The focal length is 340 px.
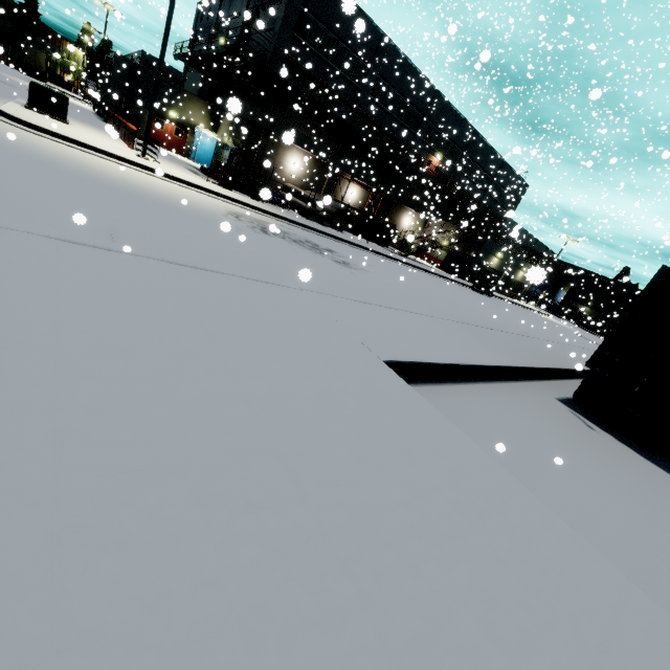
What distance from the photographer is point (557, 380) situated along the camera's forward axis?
37.8ft

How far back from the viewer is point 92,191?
792 centimetres

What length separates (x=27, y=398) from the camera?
2.03m

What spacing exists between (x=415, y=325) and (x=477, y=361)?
161 centimetres

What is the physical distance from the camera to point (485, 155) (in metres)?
40.8

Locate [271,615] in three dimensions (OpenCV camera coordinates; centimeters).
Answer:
(-29, 129, 154)

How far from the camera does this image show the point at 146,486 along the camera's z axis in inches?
72.3

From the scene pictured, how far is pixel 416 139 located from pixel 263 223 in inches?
1054

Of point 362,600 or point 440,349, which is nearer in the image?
point 362,600

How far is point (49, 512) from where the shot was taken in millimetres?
1542

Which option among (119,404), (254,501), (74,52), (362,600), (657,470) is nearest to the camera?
(362,600)

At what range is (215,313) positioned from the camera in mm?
4121

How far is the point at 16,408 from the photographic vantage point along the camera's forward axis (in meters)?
1.94

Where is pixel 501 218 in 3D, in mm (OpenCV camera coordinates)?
(24314, -16997, 48781)

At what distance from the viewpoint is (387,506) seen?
8.00ft

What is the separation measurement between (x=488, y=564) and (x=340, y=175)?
3343 cm

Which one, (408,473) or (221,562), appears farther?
(408,473)

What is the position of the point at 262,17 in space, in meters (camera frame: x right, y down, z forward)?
(-5.64, -24.63, 25.97)

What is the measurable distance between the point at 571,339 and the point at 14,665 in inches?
1318

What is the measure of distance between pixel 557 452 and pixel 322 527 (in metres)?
5.60

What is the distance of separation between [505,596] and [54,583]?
247 centimetres

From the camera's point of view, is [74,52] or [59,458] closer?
[59,458]

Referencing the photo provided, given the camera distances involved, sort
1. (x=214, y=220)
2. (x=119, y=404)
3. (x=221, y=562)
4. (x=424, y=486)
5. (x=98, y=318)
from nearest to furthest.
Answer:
1. (x=221, y=562)
2. (x=119, y=404)
3. (x=424, y=486)
4. (x=98, y=318)
5. (x=214, y=220)
